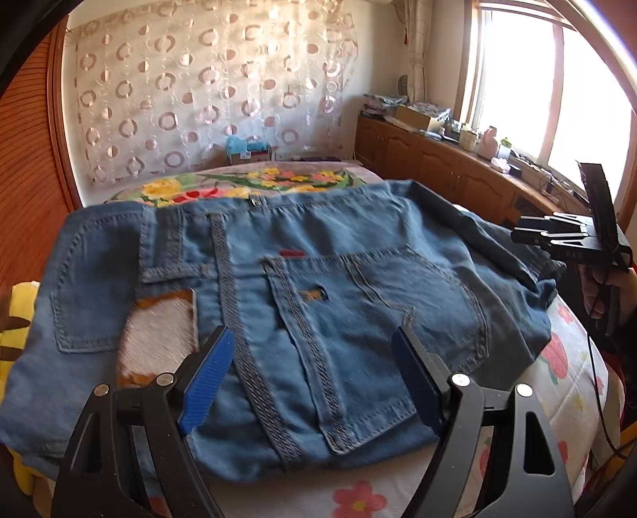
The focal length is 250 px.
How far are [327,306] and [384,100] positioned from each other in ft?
6.503

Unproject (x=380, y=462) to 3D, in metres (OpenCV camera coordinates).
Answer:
(0.043, 0.123, 0.117)

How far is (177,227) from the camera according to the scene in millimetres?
173

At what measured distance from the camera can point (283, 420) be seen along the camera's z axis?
11.0 cm

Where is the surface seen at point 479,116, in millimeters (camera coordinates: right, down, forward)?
(1251, -1135, 1262)

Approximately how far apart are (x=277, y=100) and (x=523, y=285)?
1.906m

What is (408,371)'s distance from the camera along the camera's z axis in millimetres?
87

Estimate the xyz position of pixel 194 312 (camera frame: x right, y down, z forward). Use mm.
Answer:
(-75, 28, 142)

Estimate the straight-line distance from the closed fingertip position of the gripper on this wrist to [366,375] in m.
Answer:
0.047

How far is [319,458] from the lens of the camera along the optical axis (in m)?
0.101

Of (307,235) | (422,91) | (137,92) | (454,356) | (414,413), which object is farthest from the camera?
(422,91)

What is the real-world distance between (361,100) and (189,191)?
165.5cm

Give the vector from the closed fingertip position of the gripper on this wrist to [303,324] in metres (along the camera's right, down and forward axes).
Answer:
(-0.006, 0.002, 0.027)

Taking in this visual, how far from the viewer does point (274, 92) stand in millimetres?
1481

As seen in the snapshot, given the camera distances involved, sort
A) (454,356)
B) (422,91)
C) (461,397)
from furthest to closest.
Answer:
(422,91) > (454,356) > (461,397)

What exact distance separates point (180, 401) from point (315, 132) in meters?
2.070

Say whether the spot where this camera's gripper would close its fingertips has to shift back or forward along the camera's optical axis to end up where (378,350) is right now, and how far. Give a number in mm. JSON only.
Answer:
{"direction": "forward", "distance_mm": 22}

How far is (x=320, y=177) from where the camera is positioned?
3.776ft

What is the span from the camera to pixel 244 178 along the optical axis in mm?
1068

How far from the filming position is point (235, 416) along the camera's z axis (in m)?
0.104

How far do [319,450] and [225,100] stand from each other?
1.929 metres

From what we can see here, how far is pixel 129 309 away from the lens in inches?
5.49

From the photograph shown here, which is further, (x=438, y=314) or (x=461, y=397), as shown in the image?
(x=438, y=314)

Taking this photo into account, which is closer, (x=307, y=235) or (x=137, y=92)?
(x=307, y=235)

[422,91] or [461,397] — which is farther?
[422,91]

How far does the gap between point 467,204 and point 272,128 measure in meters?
1.472

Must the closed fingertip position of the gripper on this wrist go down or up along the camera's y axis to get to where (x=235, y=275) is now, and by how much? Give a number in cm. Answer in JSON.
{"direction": "up", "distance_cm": 2.9}
